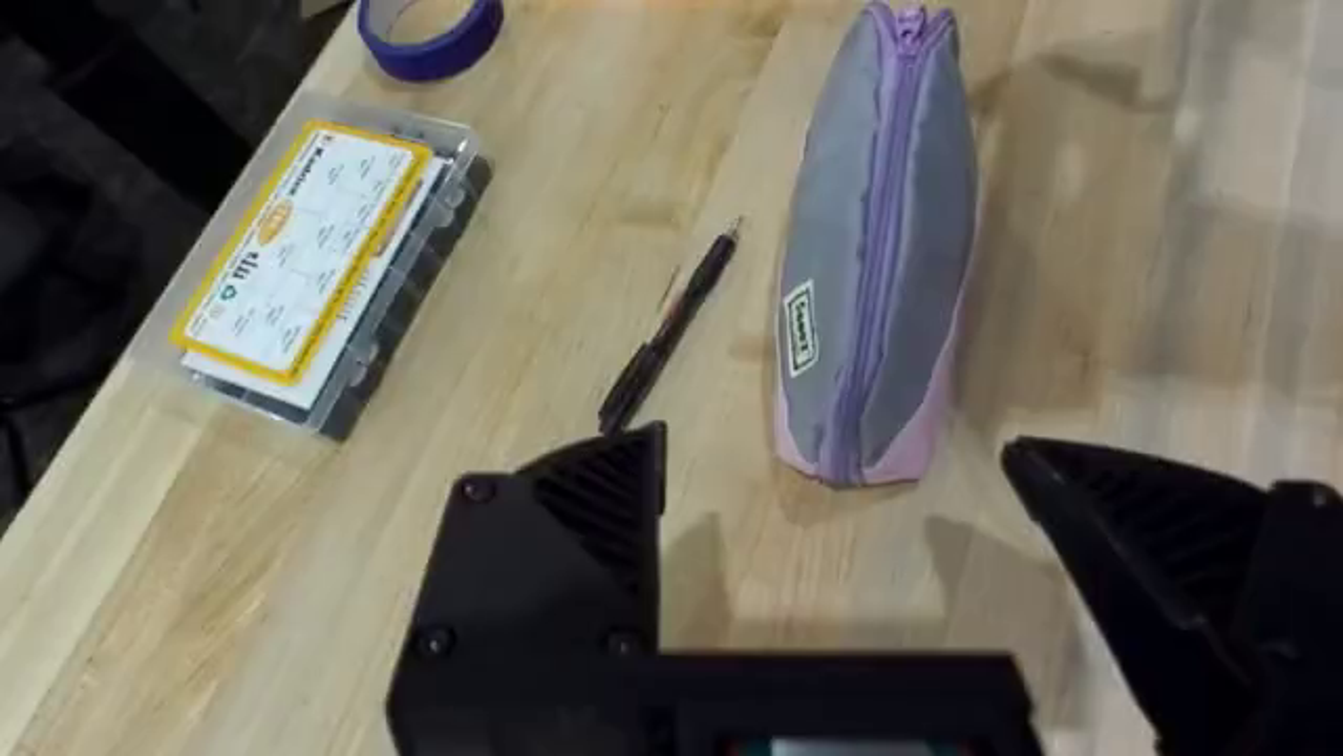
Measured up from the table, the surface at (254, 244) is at 3.7 cm.
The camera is 36.5 cm above the table.
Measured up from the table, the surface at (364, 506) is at 0.0 cm.
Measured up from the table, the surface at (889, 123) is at 9.6 cm.
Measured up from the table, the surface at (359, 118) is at 3.3 cm.
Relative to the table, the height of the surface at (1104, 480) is 22.0 cm.
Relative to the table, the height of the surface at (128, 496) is 0.0 cm.
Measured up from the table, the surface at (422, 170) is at 3.6 cm.
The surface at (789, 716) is 28.5 cm above the table.
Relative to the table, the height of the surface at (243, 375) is 3.6 cm.
